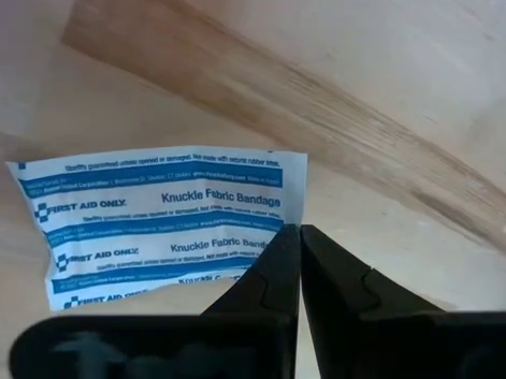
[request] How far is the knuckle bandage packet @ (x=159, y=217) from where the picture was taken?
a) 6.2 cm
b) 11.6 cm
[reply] b
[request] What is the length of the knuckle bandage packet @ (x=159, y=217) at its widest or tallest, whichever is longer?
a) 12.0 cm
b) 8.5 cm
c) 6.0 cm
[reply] b
